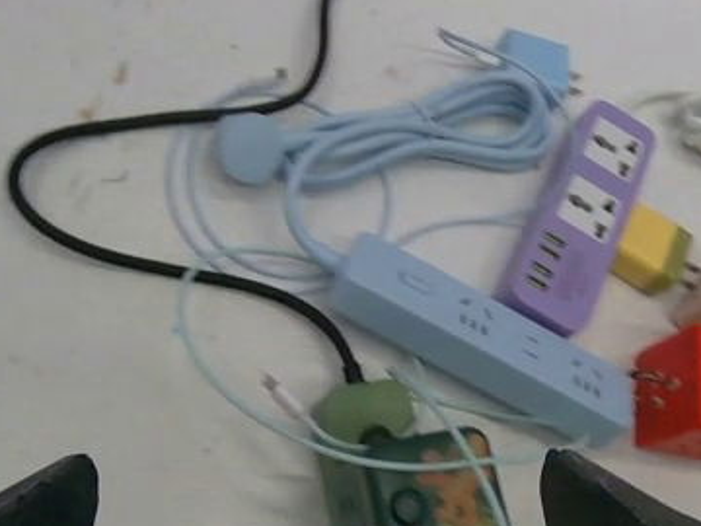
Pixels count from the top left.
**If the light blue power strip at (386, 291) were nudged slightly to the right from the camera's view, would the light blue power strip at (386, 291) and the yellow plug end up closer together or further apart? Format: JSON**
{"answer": "closer together"}

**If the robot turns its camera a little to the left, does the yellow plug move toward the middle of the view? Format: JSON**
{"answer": "no"}

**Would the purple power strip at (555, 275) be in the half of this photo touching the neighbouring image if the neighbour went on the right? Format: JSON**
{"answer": "yes"}

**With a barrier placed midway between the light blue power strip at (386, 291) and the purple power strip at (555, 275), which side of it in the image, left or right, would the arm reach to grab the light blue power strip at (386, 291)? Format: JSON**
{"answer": "left"}

